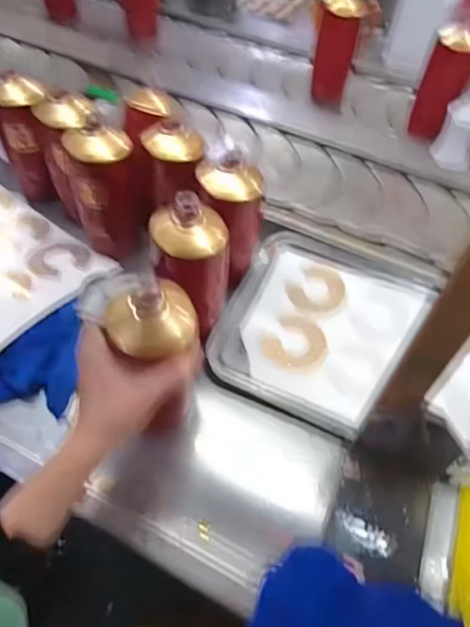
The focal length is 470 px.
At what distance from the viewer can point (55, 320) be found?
0.588m

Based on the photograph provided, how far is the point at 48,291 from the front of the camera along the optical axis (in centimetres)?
62.1

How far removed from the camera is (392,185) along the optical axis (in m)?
0.769

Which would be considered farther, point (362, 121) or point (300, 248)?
point (362, 121)

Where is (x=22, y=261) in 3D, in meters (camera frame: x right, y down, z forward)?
(-0.299, -0.075, 0.668)

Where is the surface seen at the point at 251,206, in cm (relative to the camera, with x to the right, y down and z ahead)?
(2.0, -13.2, 56.5)

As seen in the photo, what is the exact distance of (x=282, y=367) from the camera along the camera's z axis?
0.581m

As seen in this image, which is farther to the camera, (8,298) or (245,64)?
(245,64)

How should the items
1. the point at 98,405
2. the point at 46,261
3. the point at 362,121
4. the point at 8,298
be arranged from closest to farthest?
the point at 98,405
the point at 8,298
the point at 46,261
the point at 362,121

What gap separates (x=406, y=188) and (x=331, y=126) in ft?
0.797

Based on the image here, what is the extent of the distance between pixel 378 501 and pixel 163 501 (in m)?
0.230

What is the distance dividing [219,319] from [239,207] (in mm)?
143

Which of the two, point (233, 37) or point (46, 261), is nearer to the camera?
point (46, 261)

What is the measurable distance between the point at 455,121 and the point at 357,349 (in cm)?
45.0

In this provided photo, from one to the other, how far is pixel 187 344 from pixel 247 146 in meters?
0.543

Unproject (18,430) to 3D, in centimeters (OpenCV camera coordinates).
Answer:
(-24.1, 13.0, 53.6)

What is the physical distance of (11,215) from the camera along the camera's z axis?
28.83 inches

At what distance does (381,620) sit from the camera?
1.310 ft

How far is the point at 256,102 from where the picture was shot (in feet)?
3.090

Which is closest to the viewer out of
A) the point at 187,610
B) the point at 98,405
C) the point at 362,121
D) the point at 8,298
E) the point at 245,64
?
the point at 98,405

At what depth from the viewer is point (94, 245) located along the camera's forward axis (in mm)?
678

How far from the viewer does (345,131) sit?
2.959ft

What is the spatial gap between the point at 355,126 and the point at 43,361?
71.8cm
